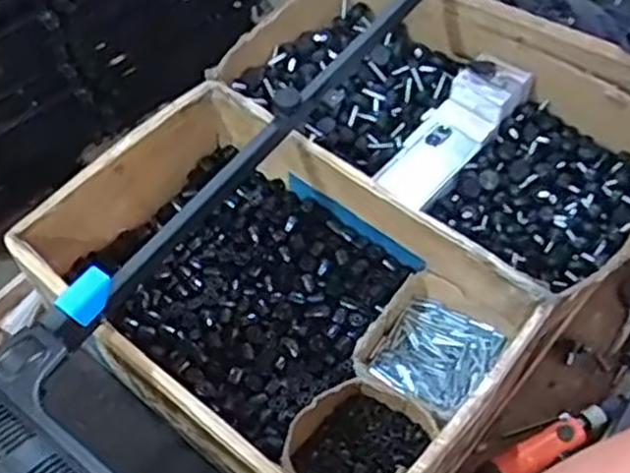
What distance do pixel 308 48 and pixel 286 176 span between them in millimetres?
264

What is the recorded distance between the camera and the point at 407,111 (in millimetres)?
1145

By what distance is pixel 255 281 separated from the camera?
977 mm

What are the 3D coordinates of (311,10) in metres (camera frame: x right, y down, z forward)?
(-0.007, -0.346, 1.171)

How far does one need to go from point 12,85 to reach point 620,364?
61.03 inches

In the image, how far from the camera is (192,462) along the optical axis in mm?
936

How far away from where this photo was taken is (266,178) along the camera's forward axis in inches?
42.21

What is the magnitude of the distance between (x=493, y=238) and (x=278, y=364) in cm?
32.2

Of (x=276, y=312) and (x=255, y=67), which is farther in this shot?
(x=255, y=67)

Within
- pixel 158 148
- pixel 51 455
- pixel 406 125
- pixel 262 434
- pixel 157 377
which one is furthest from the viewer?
pixel 406 125

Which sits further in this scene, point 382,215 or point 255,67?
point 255,67

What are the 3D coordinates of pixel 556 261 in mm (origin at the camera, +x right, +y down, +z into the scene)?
(300, 31, 954)

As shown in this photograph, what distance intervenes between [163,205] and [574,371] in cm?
58.4

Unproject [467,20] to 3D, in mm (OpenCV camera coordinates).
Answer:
(218, -311, 1108)

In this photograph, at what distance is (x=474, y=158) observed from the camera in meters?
1.051

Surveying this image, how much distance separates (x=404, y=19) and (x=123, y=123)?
2.798ft

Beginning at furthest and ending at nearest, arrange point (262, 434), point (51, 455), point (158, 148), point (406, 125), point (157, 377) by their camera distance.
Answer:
point (406, 125), point (158, 148), point (262, 434), point (157, 377), point (51, 455)

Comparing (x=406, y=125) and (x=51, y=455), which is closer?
(x=51, y=455)

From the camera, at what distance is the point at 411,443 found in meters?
0.836

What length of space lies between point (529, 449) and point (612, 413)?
0.349 ft

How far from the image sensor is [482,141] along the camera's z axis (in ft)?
3.456

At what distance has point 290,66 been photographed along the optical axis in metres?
1.168

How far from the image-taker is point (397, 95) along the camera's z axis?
113.6cm
